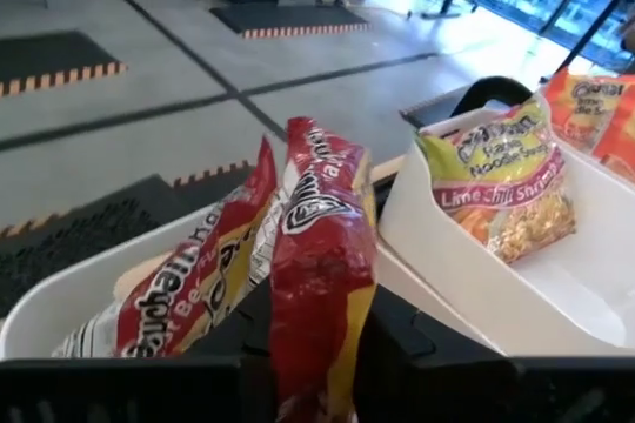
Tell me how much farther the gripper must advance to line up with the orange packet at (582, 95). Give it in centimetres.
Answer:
29.4 centimetres
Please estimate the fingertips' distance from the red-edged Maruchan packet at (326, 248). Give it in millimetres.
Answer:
43 millimetres
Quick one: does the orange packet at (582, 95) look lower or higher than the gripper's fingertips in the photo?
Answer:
higher
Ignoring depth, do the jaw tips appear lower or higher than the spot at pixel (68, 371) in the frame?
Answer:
higher
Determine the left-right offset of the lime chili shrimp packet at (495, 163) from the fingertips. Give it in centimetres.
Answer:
13.5 centimetres right
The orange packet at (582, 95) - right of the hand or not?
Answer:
yes
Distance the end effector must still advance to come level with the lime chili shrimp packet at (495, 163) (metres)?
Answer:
0.154 metres
